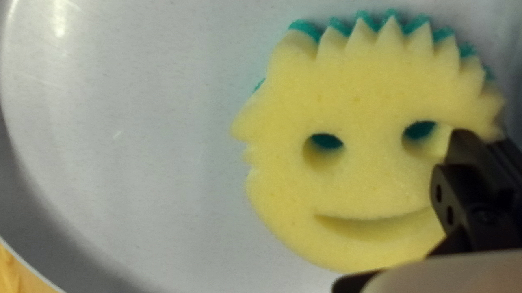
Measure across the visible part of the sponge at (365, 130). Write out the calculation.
Physical span ≈ 10.0 cm
Edges: (296, 254), (428, 20)
Span in the image = √((428 − 296)² + (254 − 20)²) = 269 px
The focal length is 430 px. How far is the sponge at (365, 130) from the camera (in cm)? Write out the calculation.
Distance from the camera = focal length × physical span / span in the image = 430 × 10.0 / 269 = 16.0 cm
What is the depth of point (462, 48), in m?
0.15
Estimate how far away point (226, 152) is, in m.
0.20
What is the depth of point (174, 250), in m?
0.23
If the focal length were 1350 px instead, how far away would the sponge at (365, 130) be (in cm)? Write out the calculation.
Distance from the camera = focal length × physical span / span in the image = 1350 × 10.0 / 269 = 50.2 cm
